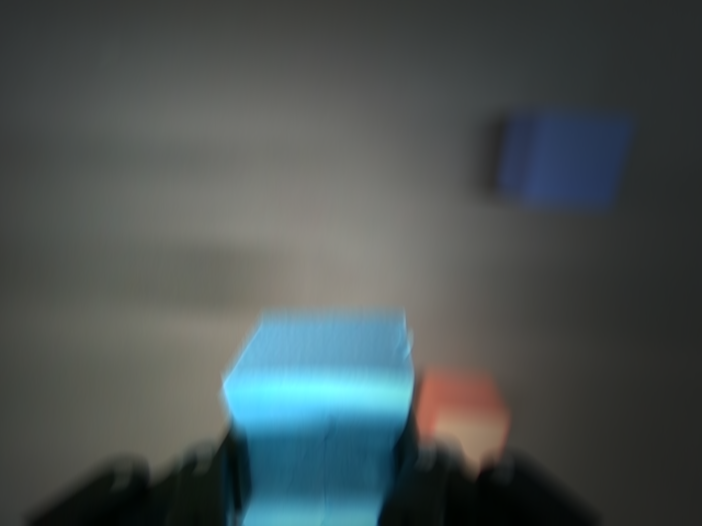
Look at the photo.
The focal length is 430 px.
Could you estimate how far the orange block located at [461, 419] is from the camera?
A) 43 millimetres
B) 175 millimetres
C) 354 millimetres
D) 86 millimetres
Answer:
C)
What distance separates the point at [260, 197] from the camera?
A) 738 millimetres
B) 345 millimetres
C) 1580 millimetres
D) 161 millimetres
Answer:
B)
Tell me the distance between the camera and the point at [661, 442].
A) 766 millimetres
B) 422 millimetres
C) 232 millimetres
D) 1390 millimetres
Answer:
B)
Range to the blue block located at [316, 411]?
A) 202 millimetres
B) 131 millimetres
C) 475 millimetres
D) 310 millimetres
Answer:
B)
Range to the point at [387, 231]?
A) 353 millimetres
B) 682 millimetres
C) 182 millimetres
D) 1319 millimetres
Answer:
A)
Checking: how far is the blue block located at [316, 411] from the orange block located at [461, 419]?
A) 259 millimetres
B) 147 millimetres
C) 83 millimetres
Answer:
A)
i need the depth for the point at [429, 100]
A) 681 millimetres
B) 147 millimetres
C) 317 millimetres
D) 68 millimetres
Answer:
C)
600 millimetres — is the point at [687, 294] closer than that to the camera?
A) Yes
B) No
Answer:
A)
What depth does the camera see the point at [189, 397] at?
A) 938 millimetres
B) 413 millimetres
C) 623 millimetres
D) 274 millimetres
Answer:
B)
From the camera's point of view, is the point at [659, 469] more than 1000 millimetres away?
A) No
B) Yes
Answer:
A)
